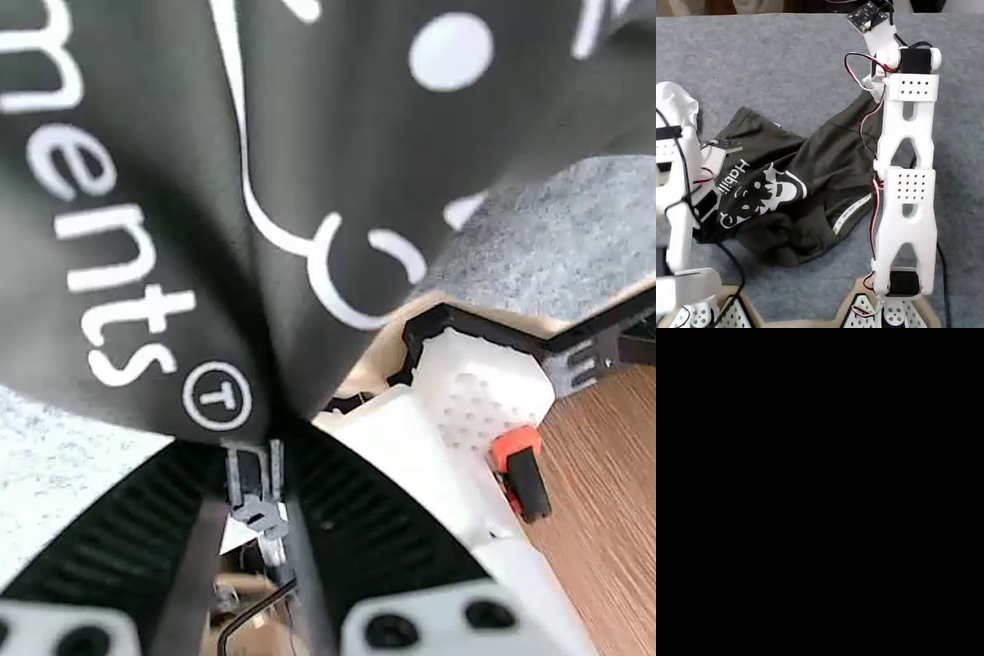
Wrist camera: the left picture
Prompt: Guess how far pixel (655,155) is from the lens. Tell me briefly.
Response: From the lens, pixel (655,155) is about 7 in away.

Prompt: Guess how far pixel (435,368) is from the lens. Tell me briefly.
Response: From the lens, pixel (435,368) is about 8 in away.

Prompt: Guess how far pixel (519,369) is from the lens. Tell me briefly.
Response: From the lens, pixel (519,369) is about 9 in away.

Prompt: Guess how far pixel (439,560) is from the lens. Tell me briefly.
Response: From the lens, pixel (439,560) is about 3 in away.

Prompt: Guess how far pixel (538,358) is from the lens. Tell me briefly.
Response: From the lens, pixel (538,358) is about 10 in away.

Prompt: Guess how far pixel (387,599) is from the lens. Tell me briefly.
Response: From the lens, pixel (387,599) is about 3 in away.

